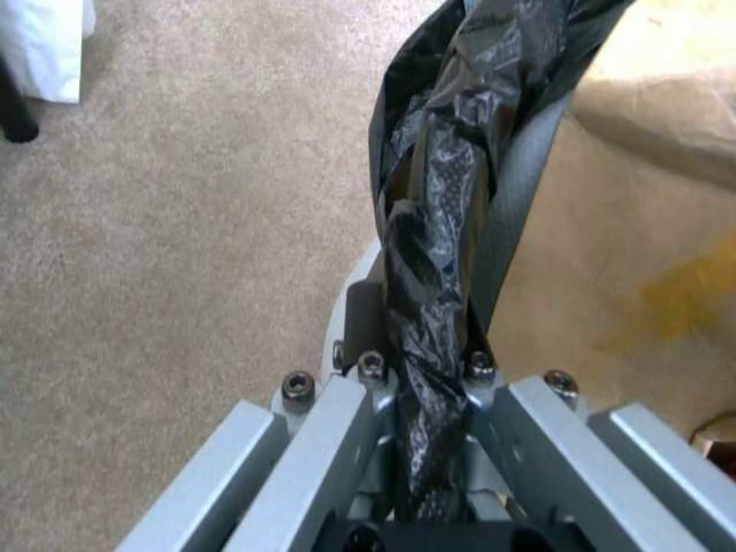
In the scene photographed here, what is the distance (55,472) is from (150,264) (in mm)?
148

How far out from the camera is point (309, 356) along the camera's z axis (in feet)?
1.267

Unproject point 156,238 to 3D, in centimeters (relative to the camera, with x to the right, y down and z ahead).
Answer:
(-21.2, -2.7, 37.4)

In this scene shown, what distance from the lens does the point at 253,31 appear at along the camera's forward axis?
512 millimetres

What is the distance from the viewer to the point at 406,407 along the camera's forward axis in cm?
9.1

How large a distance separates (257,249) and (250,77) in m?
0.189

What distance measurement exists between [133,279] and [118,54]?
22.0 cm

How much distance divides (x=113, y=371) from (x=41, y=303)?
0.254 ft

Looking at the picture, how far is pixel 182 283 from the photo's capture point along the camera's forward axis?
1.206 ft

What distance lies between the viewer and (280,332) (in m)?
0.384

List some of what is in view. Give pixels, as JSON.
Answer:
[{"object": "paper bag", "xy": [652, 253]}, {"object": "black bag", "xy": [430, 253]}]

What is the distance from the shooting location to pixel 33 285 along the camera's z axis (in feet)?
1.069

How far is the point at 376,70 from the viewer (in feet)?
1.861

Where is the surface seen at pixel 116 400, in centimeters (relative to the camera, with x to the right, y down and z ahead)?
(-21.5, 8.1, 31.8)

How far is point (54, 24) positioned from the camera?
33.7cm

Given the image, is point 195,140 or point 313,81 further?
point 313,81

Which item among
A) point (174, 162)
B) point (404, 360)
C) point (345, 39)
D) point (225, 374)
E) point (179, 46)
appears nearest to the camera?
point (404, 360)

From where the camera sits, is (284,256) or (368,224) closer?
(284,256)
